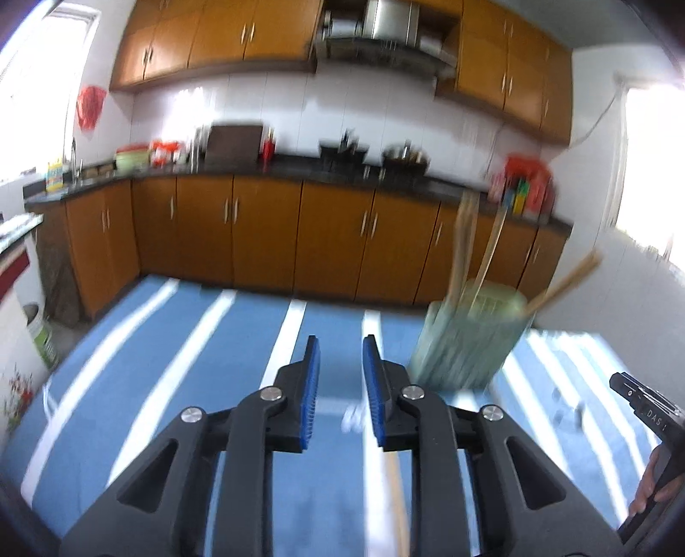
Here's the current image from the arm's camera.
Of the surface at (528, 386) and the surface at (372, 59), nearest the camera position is the surface at (528, 386).
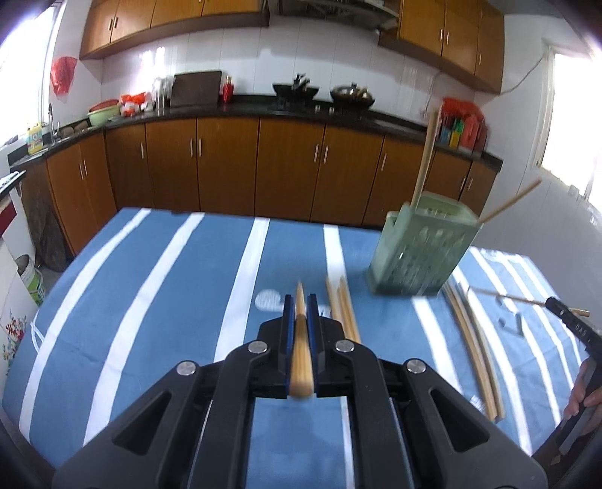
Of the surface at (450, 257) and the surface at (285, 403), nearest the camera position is the surface at (285, 403).
